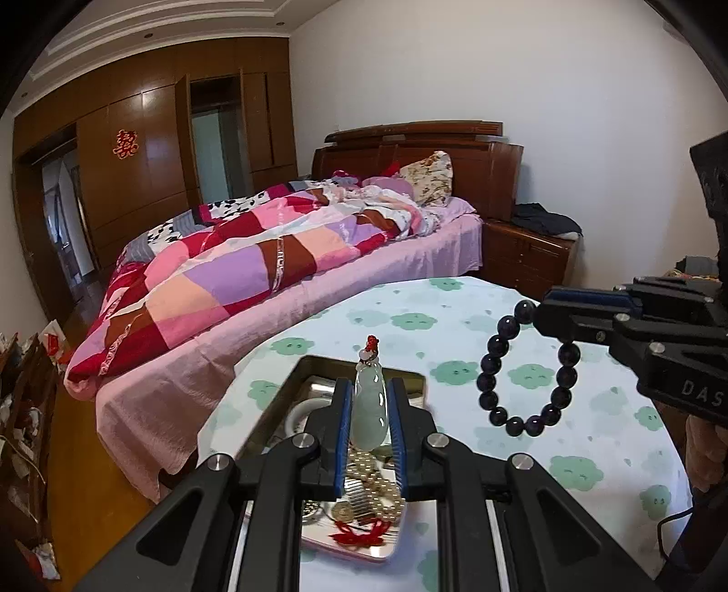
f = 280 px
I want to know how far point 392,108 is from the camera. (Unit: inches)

I'd say 72.8 inches.

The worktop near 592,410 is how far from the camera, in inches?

Close to 9.8 inches.

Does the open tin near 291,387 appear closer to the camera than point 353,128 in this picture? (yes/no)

yes

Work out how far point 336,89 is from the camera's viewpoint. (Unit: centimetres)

It's about 213.6 centimetres away.

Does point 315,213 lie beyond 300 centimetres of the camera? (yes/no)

no

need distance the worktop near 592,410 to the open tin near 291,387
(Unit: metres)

Approximately 0.372 metres.

